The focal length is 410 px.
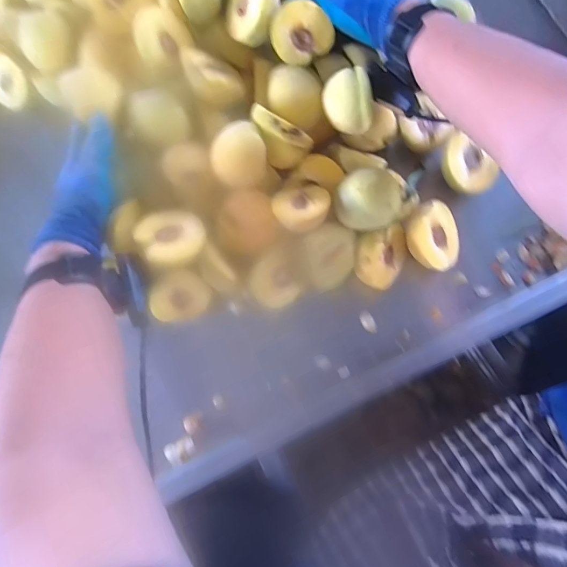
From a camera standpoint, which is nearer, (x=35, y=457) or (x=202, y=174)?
(x=35, y=457)

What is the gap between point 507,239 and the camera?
0.449m

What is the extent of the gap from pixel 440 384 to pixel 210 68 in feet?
1.770

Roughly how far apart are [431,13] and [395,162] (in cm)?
15.5

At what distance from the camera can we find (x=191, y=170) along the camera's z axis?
0.426 metres

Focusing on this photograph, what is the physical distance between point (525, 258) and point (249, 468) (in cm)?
37.9

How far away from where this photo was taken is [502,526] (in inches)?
8.41

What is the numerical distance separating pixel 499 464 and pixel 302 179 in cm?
31.4

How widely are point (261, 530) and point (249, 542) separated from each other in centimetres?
1.6

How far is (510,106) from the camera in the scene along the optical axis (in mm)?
285

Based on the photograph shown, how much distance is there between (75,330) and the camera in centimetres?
33.5

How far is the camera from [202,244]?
0.432 metres

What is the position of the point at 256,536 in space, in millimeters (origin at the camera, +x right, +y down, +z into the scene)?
(-22, 229, 397)

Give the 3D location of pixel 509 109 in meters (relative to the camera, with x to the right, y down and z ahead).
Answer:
(0.170, -0.132, 0.286)

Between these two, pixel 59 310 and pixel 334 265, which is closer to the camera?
pixel 59 310

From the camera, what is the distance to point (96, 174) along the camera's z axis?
1.394 ft

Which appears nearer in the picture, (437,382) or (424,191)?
(424,191)

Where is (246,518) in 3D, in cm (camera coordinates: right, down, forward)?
(-3.2, 21.7, 40.4)

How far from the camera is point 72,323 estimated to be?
1.108 feet

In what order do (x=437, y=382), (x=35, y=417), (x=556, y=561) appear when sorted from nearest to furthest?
1. (x=556, y=561)
2. (x=35, y=417)
3. (x=437, y=382)

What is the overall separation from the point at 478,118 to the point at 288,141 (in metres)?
0.181

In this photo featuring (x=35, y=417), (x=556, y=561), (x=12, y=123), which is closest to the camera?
(x=556, y=561)

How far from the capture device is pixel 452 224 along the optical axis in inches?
17.13
